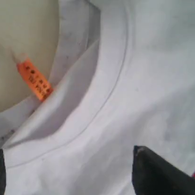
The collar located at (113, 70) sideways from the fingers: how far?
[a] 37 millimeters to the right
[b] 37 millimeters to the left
[a]
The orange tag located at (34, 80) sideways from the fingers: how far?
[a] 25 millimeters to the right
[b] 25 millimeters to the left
[b]
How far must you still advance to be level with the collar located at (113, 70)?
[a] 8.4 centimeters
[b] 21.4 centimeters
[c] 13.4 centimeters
[a]
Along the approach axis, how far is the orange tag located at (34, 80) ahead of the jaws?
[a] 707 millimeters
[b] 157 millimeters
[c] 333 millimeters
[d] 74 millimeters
[d]
